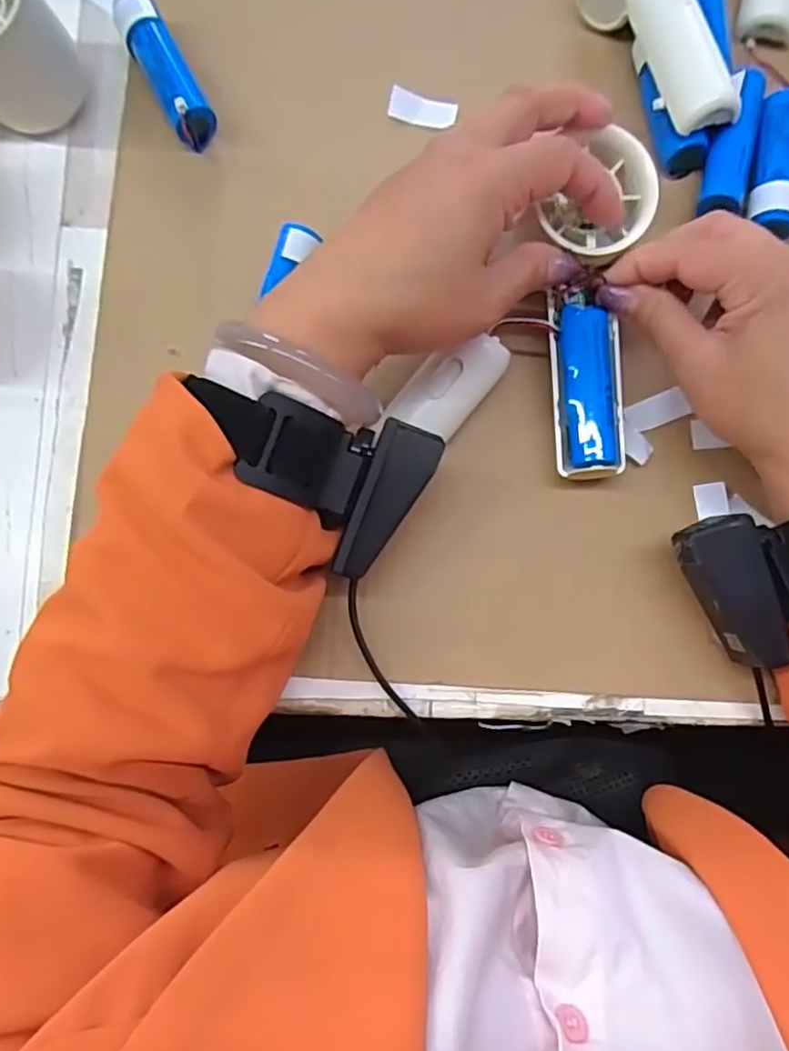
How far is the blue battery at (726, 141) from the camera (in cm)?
33.5
